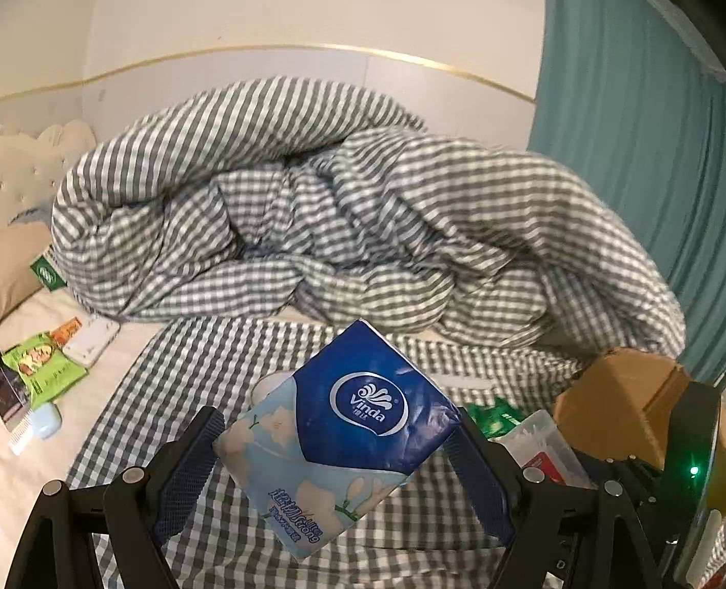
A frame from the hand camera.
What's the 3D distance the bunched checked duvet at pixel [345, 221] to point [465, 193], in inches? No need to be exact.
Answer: About 7 inches
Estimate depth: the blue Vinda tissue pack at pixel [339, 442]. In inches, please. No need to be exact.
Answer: About 4 inches
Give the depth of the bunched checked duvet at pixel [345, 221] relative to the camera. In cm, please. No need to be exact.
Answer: About 46 centimetres
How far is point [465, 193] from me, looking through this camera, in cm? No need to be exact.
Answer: About 40 centimetres
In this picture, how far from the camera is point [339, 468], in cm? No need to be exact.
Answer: About 9 centimetres
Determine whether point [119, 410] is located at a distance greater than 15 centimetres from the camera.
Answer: Yes
